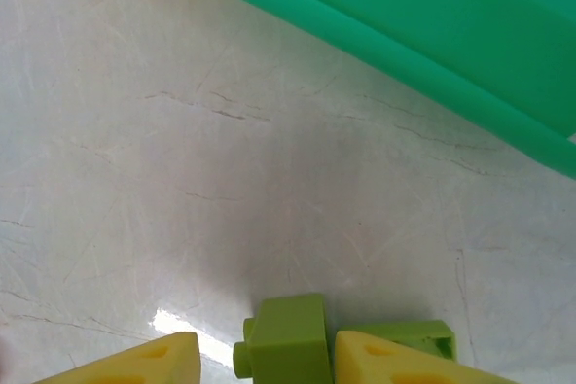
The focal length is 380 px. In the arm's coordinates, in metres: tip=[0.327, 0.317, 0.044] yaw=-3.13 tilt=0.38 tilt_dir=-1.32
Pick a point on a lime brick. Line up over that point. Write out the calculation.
Lime brick: pixel (289, 362)
Spot straight below the gripper: (267, 346)
Error right in the image ~ 0.005 m
Error up in the image ~ -0.004 m
Image right, in the arm's axes = (cos(yaw), sin(yaw)) = (cos(-3.13), sin(-3.13)) = (-1.000, -0.012)
Image up, in the arm's axes = (-sin(yaw), cos(yaw)) = (0.012, -1.000)
Move = error right * image right + error up * image up = 0.005 * (-1.000, -0.012) + (-0.004) * (0.012, -1.000) = (-0.005, 0.004) m
Goal = tip + move = (0.327, 0.317) + (-0.005, 0.004) = (0.322, 0.321) m
Length of the move = sqrt((-0.005)**2 + 0.004**2) = 0.006 m
Lined up already (within 0.02 m)? 0.006 < 0.02, so yes
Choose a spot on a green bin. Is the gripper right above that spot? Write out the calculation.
Green bin: pixel (420, 60)
Spot straight below the gripper: (267, 346)
Error right in the image ~ 0.033 m
Error up in the image ~ 0.067 m
Image right, in the arm's axes = (cos(yaw), sin(yaw)) = (cos(-3.13), sin(-3.13)) = (-1.000, -0.012)
Image up, in the arm's axes = (-sin(yaw), cos(yaw)) = (0.012, -1.000)
Move = error right * image right + error up * image up = 0.033 * (-1.000, -0.012) + 0.067 * (0.012, -1.000) = (-0.032, -0.067) m
Goal = tip + move = (0.327, 0.317) + (-0.032, -0.067) = (0.295, 0.250) m
Length of the move = sqrt((-0.032)**2 + (-0.067)**2) = 0.074 m
Lined up (within 0.02 m)? 0.074 >= 0.02, so no
